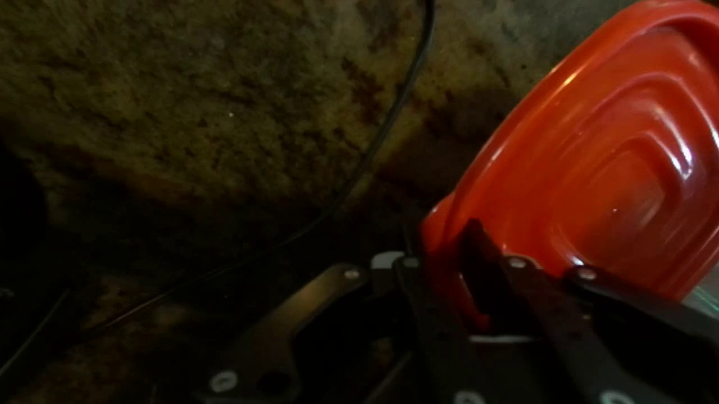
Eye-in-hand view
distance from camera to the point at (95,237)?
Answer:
Around 229 mm.
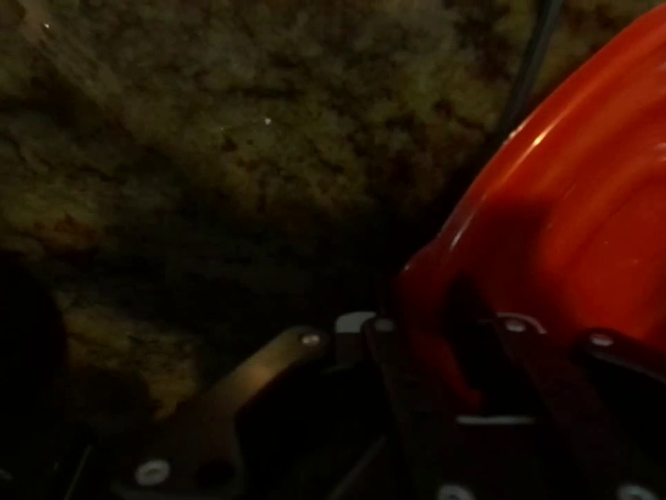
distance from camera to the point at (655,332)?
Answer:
Around 215 mm.
